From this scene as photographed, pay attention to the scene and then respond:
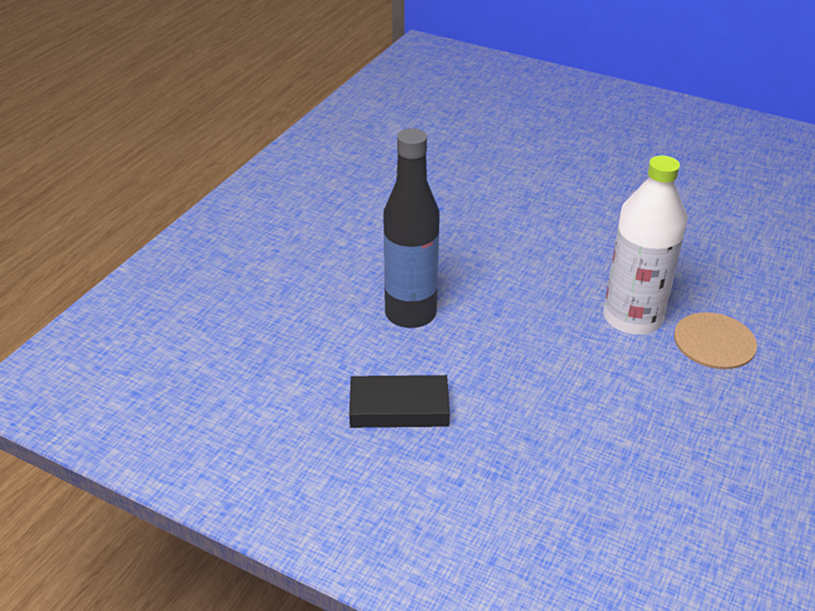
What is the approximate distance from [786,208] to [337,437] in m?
0.697

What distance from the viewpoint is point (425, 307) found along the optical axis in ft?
3.532

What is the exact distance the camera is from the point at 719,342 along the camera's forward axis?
106.8 cm

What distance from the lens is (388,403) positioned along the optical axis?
0.973 metres

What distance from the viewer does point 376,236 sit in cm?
122.2

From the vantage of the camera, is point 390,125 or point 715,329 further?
point 390,125

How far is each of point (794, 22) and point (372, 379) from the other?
33.06 inches

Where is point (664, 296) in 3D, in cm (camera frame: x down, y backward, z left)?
(-1.0, -105.6, -28.1)

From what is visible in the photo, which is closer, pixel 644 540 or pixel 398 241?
pixel 644 540

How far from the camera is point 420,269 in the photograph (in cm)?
103.7

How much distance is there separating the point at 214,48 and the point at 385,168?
184.1 cm

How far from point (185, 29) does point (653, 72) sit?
6.506 ft

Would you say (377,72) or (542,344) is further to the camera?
(377,72)

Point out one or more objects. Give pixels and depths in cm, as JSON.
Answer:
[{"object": "coaster", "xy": [715, 340], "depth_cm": 107.0}]

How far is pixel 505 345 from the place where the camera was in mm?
1069

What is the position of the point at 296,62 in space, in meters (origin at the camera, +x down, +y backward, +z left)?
(-0.734, -2.915, 0.335)

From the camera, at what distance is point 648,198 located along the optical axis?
989 millimetres

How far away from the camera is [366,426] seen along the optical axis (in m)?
0.973
